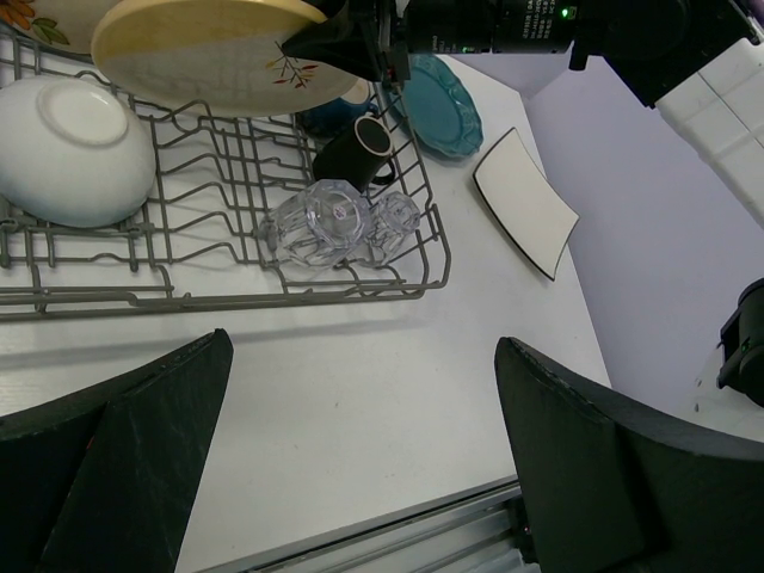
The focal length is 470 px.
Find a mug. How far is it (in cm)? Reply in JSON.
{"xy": [358, 149], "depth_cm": 48.4}
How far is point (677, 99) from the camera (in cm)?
26.8
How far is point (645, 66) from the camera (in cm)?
26.6
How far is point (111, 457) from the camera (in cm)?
8.5
